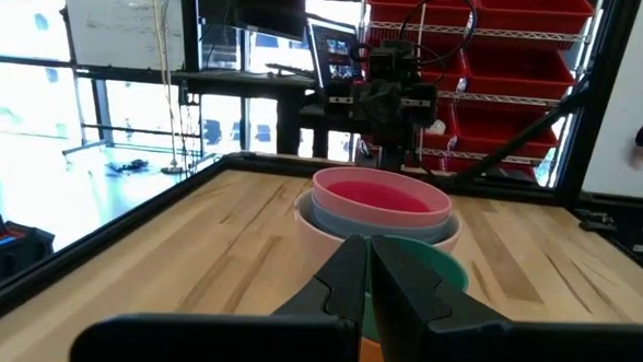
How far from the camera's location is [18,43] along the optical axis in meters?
3.04

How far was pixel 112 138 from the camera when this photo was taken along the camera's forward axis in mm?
3284

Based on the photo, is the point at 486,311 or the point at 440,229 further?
the point at 440,229

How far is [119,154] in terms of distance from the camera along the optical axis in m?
3.29

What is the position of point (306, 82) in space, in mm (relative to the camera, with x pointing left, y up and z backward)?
(44, 300, -1092)

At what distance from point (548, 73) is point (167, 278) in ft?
6.41

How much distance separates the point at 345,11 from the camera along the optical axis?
2066 millimetres

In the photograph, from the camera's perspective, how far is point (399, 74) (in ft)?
2.03

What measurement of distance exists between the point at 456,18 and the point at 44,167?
325.3 centimetres

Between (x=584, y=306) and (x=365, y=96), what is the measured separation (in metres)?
0.42

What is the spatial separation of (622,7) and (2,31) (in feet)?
13.41

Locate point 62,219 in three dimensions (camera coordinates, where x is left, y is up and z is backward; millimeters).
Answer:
(1533, -228, -2121)

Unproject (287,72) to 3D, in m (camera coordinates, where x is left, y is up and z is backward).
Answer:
(0.115, 0.365, -1.207)

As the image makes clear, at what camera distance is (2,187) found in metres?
2.53

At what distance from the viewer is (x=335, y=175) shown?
0.43 meters

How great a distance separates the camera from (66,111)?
10.474ft

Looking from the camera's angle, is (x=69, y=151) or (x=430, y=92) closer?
(x=430, y=92)

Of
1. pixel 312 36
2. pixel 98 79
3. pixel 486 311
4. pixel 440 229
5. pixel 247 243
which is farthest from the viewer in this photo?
pixel 98 79

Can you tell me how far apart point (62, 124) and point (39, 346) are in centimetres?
364.6

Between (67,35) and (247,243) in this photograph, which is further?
(67,35)

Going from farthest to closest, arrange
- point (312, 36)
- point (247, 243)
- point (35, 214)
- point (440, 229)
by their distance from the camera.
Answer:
point (35, 214) > point (312, 36) > point (247, 243) > point (440, 229)

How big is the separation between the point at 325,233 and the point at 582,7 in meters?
1.87

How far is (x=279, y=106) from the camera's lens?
1.13 m
